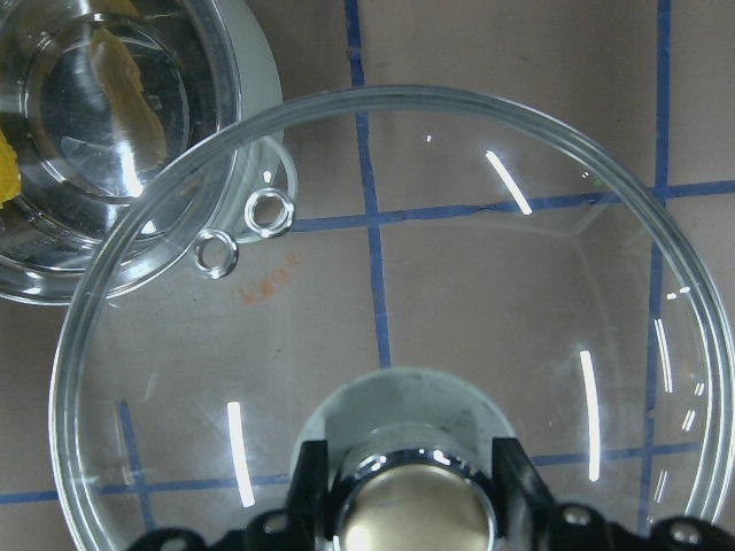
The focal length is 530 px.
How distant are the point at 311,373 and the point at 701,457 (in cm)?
33.1

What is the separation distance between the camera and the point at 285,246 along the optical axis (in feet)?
1.488

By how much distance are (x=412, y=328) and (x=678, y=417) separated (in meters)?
0.253

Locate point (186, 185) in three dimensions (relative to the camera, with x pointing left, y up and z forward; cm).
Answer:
(6.6, 3.3, 19.2)

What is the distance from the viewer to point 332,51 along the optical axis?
41.6 centimetres

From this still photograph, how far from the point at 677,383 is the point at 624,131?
0.227 m

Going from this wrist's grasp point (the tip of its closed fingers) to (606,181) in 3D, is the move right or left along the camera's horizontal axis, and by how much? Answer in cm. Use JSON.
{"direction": "right", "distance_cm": 7.3}

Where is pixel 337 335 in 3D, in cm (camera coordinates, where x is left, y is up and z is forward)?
(2.9, -5.3, 47.0)

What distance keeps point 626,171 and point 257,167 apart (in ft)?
0.716

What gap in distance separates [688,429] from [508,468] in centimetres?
43.7

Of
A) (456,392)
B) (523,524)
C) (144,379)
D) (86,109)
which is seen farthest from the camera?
(144,379)

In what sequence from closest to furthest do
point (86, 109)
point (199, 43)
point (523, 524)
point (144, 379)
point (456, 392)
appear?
1. point (523, 524)
2. point (456, 392)
3. point (199, 43)
4. point (86, 109)
5. point (144, 379)

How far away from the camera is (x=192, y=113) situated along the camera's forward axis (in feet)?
1.288

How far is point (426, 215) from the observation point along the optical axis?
44.4 cm

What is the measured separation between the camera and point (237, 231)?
0.346 meters

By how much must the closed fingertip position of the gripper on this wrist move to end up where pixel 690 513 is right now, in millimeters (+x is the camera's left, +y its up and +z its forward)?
(-111, -33, 43)

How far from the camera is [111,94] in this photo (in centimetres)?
39.1

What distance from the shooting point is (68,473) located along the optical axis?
190mm

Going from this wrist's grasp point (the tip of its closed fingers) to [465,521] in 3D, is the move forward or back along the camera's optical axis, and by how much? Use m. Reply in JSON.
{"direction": "back", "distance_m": 0.028}

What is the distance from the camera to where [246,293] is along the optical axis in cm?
46.4

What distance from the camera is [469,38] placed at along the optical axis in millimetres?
411

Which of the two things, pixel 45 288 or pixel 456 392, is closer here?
pixel 456 392

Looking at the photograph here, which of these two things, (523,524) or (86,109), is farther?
(86,109)

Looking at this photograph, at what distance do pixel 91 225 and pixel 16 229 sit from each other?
4.9 centimetres

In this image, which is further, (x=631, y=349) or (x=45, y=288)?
(x=631, y=349)

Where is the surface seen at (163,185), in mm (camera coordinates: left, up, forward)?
(73, 32, 190)

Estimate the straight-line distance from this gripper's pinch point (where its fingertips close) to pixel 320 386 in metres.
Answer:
0.329
